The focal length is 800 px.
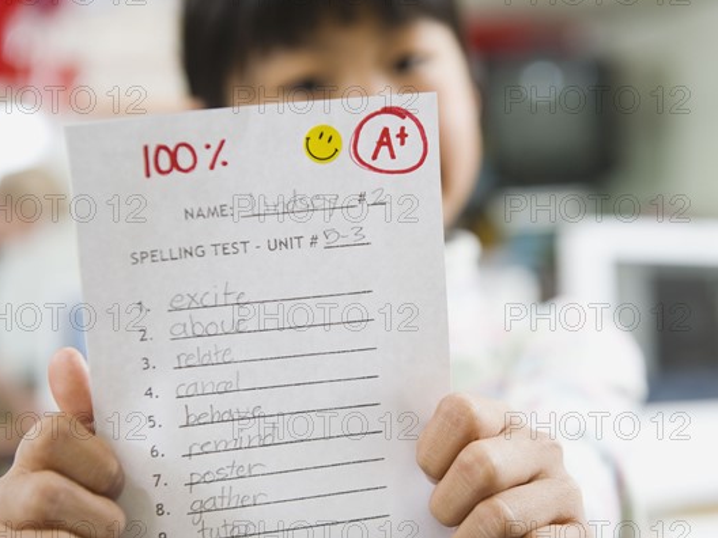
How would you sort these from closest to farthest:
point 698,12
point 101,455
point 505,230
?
point 101,455 < point 505,230 < point 698,12

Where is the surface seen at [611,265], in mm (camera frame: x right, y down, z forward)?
(377, -5, 1196)

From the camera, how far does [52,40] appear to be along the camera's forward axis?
4.92 ft

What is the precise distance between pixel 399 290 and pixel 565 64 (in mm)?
2377

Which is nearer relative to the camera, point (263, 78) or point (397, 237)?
point (397, 237)

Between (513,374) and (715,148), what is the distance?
211 cm

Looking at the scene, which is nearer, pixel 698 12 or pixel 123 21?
pixel 123 21

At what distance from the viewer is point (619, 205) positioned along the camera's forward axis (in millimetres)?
2443

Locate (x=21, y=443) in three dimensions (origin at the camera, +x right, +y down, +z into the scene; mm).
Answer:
(-135, 70, 322)

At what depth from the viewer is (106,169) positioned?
12.2 inches

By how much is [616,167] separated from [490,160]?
495 mm

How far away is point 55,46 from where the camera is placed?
1486 millimetres

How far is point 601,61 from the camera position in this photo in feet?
8.49

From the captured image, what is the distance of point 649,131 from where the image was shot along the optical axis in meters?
2.67

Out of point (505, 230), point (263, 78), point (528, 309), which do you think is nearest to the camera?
point (263, 78)

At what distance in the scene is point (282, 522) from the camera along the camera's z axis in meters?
0.33

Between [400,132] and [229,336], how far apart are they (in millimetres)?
106

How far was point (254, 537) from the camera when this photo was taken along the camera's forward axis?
332mm

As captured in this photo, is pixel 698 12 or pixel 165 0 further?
pixel 698 12

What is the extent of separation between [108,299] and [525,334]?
39 cm

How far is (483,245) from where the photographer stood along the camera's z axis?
5.52ft

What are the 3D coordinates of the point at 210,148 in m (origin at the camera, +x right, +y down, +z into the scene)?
(-0.06, -0.05, 0.31)

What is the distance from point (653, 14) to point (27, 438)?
8.60 ft
